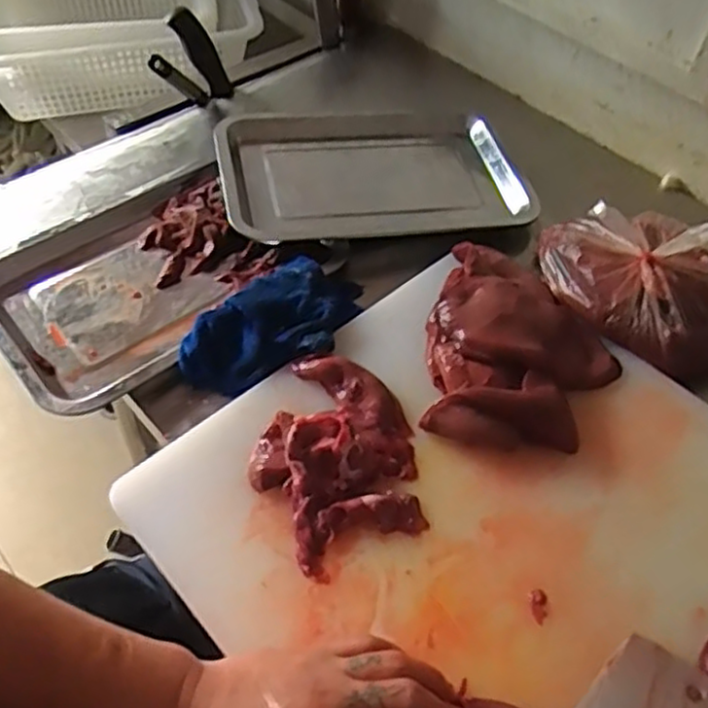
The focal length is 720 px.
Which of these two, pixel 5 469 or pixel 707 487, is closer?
pixel 707 487

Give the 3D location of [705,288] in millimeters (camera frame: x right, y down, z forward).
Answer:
(292, -54, 595)

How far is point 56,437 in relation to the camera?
141.3 cm

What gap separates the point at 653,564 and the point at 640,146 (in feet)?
1.633

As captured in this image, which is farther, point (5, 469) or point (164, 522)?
point (5, 469)

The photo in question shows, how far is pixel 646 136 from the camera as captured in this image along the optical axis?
788 mm

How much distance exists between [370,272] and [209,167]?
20.6 centimetres

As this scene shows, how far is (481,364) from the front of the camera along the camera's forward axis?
56.6 cm

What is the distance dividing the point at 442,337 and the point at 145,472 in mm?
254

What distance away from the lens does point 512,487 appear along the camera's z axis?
20.62 inches

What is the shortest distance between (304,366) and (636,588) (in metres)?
0.289

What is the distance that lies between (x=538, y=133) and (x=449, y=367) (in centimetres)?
41.6

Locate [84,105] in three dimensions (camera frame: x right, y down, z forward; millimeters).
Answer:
(-363, -335, 966)

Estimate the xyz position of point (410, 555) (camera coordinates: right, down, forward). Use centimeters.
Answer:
(3.9, 13.9, 49.3)

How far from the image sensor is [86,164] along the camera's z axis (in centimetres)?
77.8

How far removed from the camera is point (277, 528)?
50.1 centimetres

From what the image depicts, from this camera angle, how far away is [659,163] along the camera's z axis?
0.787 metres

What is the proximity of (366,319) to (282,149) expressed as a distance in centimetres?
25.7

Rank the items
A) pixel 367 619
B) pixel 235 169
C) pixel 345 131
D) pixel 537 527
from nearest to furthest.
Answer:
pixel 367 619 < pixel 537 527 < pixel 235 169 < pixel 345 131

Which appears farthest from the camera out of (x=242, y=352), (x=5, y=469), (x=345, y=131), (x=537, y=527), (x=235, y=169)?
(x=5, y=469)

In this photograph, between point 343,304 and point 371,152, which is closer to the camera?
point 343,304

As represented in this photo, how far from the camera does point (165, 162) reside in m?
0.756

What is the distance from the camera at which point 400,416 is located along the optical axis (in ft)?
1.826
